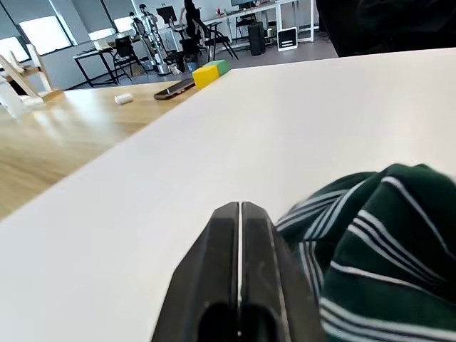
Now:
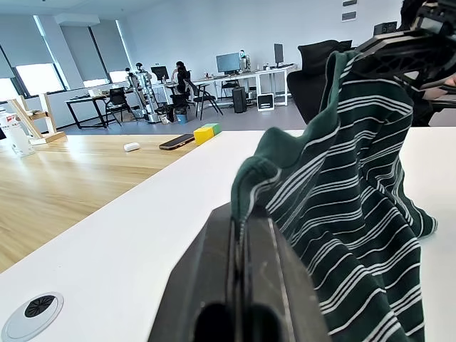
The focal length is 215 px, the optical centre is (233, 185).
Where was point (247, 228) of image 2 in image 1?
on the gripper
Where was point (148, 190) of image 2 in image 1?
[131, 151]
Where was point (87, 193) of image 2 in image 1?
[67, 156]
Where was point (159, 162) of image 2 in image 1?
[154, 114]
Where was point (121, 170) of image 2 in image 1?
[109, 127]
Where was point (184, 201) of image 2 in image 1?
[173, 165]
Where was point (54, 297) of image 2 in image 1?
out of view
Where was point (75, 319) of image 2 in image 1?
out of view
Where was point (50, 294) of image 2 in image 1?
out of view
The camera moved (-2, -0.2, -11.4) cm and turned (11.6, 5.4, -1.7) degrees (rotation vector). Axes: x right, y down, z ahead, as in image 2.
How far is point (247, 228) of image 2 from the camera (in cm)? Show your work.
In image 1: it moves with the camera, so can't triangulate
Depth ~ 7.0 cm
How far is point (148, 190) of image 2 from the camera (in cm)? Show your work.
In image 1: (131, 151)
Lens distortion: small
Corrected for the turn = (131, 151) rotated by (-11.6, -5.4, 1.7) degrees = (107, 191)
Shift in x = 107 - 148 = -41 px
Pixels from centre = 107 - 233 = -126 px
Depth = (focal length * move right - pixels from centre * move ahead) / shift = (215 * (-2) - (-126) * (-11.4)) / (-41) = (-430 - 1436.4) / (-41) = -1866.4 / (-41) = 45.5 cm
